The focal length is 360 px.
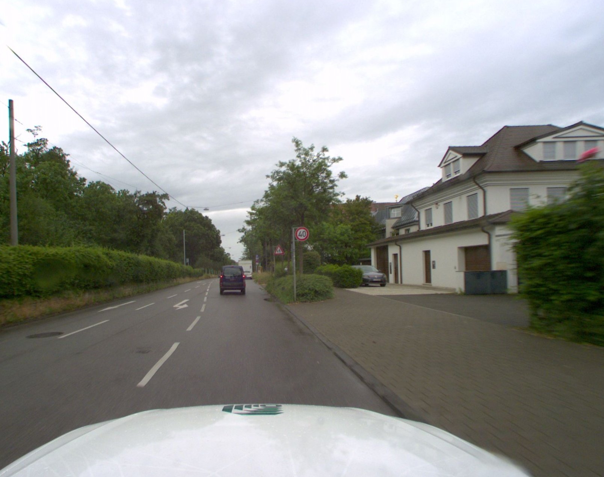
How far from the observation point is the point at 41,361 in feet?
18.2

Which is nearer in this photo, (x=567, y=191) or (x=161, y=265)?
(x=567, y=191)

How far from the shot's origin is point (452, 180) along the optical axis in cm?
2452

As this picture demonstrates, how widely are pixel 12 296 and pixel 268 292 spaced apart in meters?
15.8

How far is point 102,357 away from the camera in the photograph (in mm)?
5940

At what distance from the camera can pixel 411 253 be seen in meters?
27.2

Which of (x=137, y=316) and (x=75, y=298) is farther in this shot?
(x=75, y=298)

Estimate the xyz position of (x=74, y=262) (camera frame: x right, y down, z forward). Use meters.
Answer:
(-10.37, 1.07, 15.13)

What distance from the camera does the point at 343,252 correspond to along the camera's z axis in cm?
3972

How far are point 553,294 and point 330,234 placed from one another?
31967mm

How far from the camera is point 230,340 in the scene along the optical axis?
24.8 ft

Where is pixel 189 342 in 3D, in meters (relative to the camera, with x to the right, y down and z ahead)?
(-2.41, 2.16, 7.30)

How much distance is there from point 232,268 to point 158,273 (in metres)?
11.3

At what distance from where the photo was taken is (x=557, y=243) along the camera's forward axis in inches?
297

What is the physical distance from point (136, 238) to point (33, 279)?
30198mm

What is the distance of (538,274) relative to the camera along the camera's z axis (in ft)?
26.1

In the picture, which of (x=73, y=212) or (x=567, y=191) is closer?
(x=567, y=191)

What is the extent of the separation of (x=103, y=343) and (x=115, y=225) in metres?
44.7

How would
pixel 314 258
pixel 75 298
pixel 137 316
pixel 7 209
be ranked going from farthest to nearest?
1. pixel 314 258
2. pixel 7 209
3. pixel 75 298
4. pixel 137 316

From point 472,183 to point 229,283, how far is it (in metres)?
15.0

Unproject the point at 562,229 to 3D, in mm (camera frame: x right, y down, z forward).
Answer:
(4600, -113, 7433)

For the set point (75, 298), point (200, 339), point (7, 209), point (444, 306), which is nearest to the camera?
point (200, 339)

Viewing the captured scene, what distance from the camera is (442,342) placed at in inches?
265
